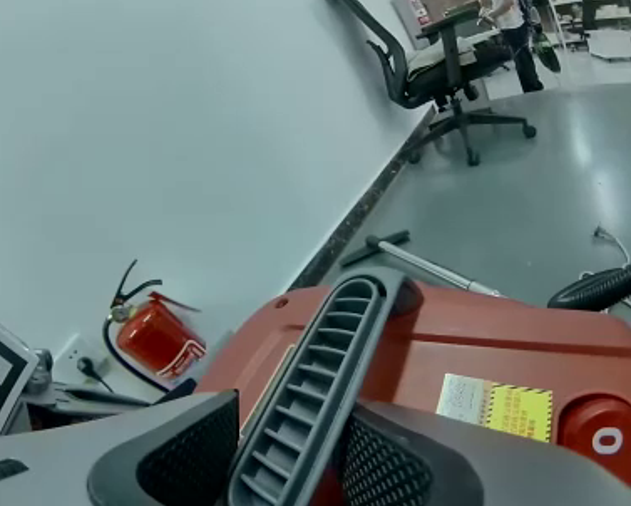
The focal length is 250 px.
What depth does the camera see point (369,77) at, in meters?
Its depth is about 1.207 meters.

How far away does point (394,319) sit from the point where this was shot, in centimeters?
Depth: 14.1 centimeters.

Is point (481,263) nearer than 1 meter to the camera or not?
Yes.

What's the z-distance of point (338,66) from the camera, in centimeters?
Maybe 103.1 centimeters.

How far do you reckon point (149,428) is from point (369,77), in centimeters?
Somewhere around 155.1 centimeters.

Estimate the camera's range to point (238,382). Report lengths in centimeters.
Depth: 13.7 centimeters.

